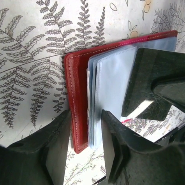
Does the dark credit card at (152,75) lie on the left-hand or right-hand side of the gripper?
right
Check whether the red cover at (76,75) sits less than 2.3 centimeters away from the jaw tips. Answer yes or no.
no
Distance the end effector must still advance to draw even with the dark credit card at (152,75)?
43 millimeters
